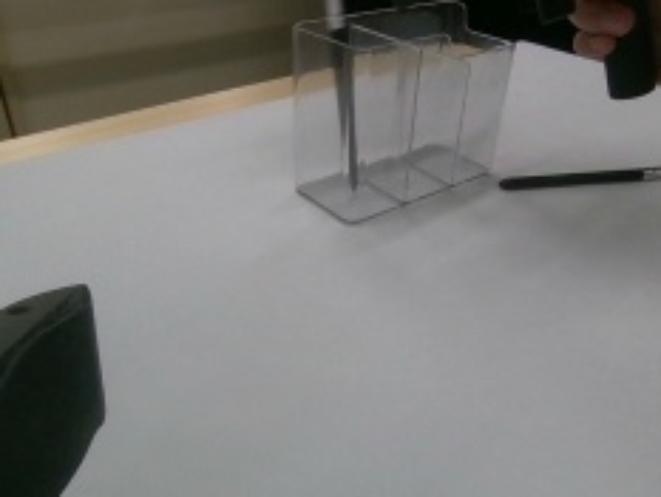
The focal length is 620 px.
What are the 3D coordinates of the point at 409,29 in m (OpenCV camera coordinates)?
(0.049, -0.136, 0.388)

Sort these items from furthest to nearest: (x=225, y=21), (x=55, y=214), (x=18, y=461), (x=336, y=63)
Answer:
(x=225, y=21) > (x=55, y=214) > (x=336, y=63) > (x=18, y=461)

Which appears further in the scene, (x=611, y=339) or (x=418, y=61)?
(x=418, y=61)

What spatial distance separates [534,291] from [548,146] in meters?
0.189

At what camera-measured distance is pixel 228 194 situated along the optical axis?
0.382 m

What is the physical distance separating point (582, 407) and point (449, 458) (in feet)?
0.207

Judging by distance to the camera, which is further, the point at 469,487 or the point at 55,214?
the point at 55,214

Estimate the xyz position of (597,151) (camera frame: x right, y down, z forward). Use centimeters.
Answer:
(19.4, -7.0, 45.1)

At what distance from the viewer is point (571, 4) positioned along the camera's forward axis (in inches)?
12.12

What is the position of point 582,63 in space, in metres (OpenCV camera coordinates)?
(0.258, -0.188, 0.634)

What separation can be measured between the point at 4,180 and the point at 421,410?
0.305 metres

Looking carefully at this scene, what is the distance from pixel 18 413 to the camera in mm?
70

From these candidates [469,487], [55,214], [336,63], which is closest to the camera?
[469,487]

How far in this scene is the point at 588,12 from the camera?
0.315 metres

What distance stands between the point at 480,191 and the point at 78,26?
1.308 m

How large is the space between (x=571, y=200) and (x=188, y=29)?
1405mm

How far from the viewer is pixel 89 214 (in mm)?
357

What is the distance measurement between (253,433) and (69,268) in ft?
0.482

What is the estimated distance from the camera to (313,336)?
0.899 ft

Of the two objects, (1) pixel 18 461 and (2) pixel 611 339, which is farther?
(2) pixel 611 339

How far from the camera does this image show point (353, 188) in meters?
0.344

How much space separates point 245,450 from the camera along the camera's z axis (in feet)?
0.722

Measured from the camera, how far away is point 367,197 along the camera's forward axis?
13.87 inches
